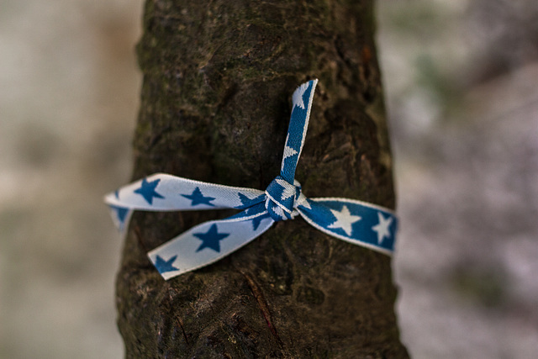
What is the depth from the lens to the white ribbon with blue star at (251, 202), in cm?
36.6
